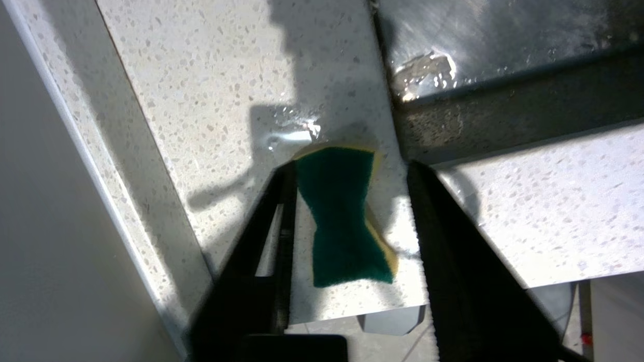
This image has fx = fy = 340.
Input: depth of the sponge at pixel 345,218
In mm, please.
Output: 205 millimeters.
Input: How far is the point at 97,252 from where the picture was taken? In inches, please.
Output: 7.2 inches.
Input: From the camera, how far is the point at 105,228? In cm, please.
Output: 19.1 centimeters.
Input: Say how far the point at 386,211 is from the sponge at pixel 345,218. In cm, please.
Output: 3.4 centimeters.
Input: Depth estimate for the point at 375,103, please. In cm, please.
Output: 20.4 centimeters.
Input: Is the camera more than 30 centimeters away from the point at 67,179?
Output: No.
